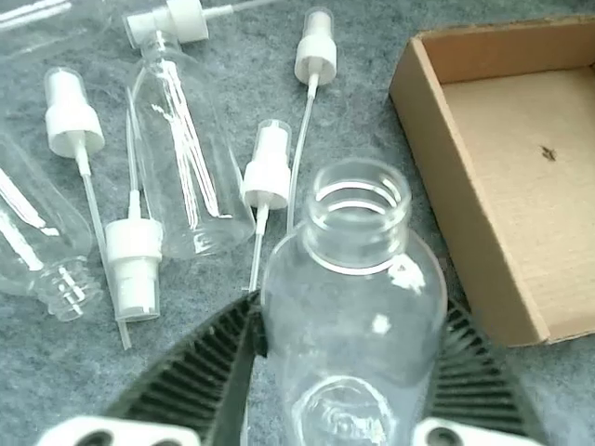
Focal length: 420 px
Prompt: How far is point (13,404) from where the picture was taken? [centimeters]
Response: 16.7 cm

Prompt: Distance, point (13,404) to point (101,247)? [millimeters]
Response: 71 mm

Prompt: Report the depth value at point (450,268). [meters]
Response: 0.215 m

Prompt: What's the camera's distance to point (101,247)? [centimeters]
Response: 19.2 cm

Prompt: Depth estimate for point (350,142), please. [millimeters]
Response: 235 mm

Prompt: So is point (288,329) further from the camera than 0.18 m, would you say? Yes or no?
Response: no

